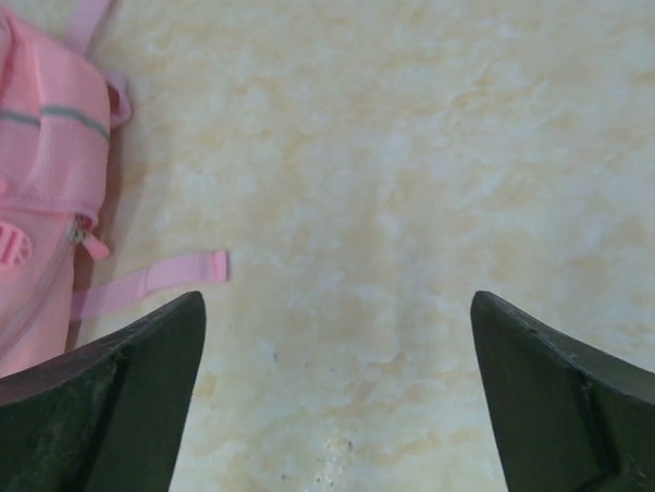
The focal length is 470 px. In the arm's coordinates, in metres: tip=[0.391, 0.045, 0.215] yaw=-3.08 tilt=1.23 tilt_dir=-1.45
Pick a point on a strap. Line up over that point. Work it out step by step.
Strap: pixel (202, 268)
Where the gripper would land: (395, 361)
Gap right in the image ≈ -0.156 m
Gap up in the image ≈ 0.077 m
Image right, in the arm's axes = (cos(yaw), sin(yaw)) = (cos(-3.08), sin(-3.08)) = (-0.998, -0.062)
Image up, in the arm's axes = (-sin(yaw), cos(yaw)) = (0.062, -0.998)
Move = gap right · image right + gap up · image up = -0.156 · (-0.998, -0.062) + 0.077 · (0.062, -0.998) = (0.160, -0.067) m
New position = tip + move = (0.391, 0.045) + (0.160, -0.067) = (0.551, -0.022) m
Length of the move = √(0.160² + (-0.067)²) = 0.173 m
Lined up to begin with (within 0.02 m)? 0.173 ≥ 0.02, so no
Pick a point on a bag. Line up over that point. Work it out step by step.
Bag: pixel (7, 110)
Where the gripper would land: (395, 361)
Gap right in the image ≈ -0.286 m
Gap up in the image ≈ 0.184 m
Image right, in the arm's axes = (cos(yaw), sin(yaw)) = (cos(-3.08), sin(-3.08)) = (-0.998, -0.062)
Image up, in the arm's axes = (-sin(yaw), cos(yaw)) = (0.062, -0.998)
Move = gap right · image right + gap up · image up = -0.286 · (-0.998, -0.062) + 0.184 · (0.062, -0.998) = (0.297, -0.166) m
New position = tip + move = (0.391, 0.045) + (0.297, -0.166) = (0.688, -0.121) m
Length of the move = √(0.297² + (-0.166)²) = 0.340 m
Lined up to begin with (within 0.02 m)? 0.340 ≥ 0.02, so no
